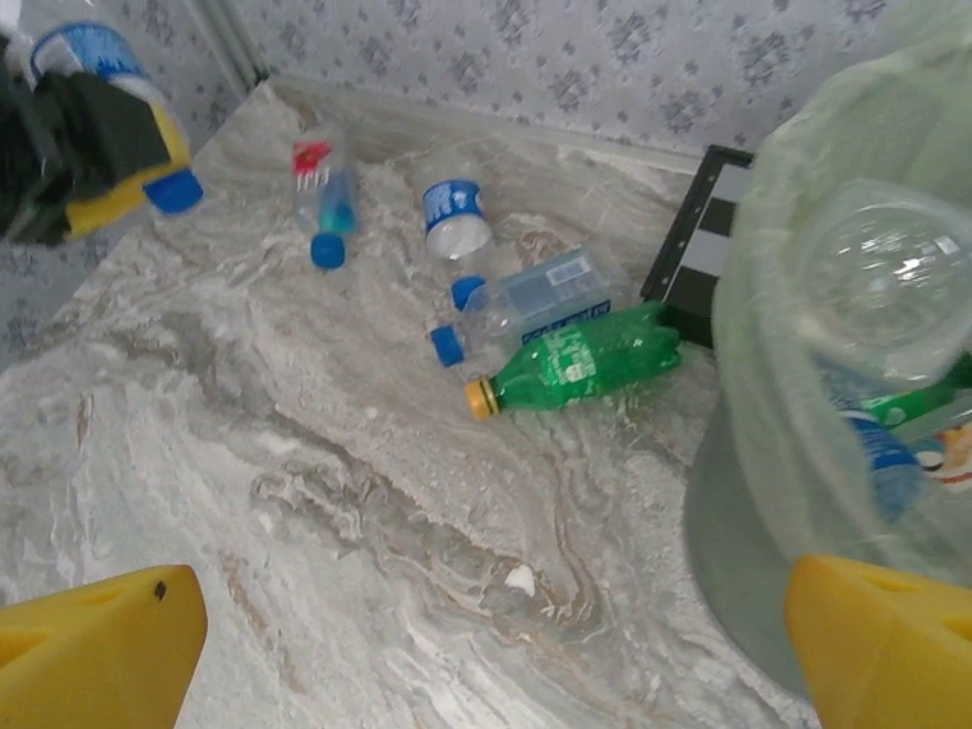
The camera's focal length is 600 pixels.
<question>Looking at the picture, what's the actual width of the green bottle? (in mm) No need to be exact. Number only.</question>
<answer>53</answer>
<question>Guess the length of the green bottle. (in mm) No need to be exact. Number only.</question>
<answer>159</answer>
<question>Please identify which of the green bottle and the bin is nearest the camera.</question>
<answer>bin</answer>
